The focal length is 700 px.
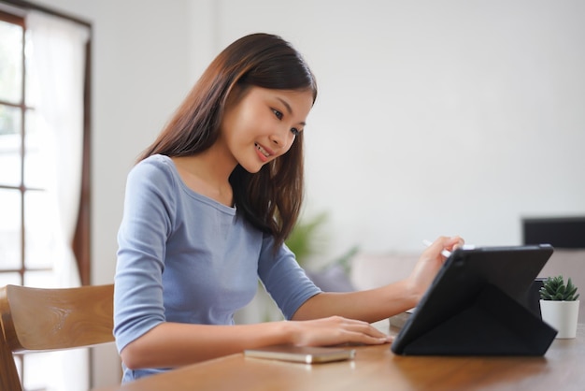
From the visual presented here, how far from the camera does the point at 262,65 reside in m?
1.43

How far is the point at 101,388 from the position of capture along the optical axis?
758 mm

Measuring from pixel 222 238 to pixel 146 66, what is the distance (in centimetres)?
385

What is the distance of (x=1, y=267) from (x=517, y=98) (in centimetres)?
328

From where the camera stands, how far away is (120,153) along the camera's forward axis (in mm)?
4789

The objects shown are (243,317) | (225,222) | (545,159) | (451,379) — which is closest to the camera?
(451,379)

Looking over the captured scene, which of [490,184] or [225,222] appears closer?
[225,222]

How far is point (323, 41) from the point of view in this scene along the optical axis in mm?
5262

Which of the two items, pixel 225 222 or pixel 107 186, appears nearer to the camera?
pixel 225 222

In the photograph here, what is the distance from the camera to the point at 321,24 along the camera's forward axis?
207 inches

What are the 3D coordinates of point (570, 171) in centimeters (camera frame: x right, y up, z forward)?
(170, 15, 430)

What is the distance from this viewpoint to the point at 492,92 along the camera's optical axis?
456 centimetres

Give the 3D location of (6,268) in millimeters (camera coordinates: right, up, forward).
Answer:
(-1630, -418, 4004)

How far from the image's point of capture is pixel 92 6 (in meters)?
4.60

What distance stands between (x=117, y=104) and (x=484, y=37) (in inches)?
98.1

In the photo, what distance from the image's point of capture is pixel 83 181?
454 centimetres

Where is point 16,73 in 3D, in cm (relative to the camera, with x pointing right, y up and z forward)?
(-162, 72, 413)

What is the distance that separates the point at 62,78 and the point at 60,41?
0.22 meters

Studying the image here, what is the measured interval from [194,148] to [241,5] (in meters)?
4.31

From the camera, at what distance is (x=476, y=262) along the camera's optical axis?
943mm

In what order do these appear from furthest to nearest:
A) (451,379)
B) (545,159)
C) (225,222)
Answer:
(545,159) → (225,222) → (451,379)

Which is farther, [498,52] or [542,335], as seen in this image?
[498,52]

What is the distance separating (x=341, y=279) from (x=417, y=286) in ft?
9.53
